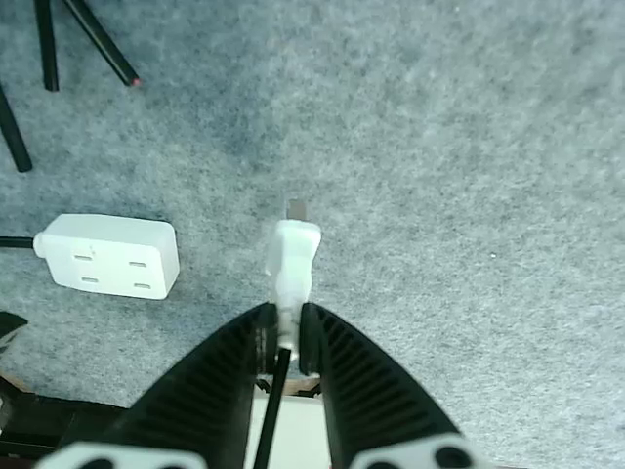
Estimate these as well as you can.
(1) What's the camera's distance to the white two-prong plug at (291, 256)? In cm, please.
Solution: I'd say 13.3 cm.
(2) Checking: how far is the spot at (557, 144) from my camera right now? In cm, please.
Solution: About 15.8 cm from the camera.
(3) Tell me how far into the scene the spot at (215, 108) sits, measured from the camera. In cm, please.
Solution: I'd estimate 15.4 cm.
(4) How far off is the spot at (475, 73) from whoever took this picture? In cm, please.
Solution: Approximately 14.4 cm.
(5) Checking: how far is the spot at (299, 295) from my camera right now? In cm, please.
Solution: Approximately 13.0 cm.
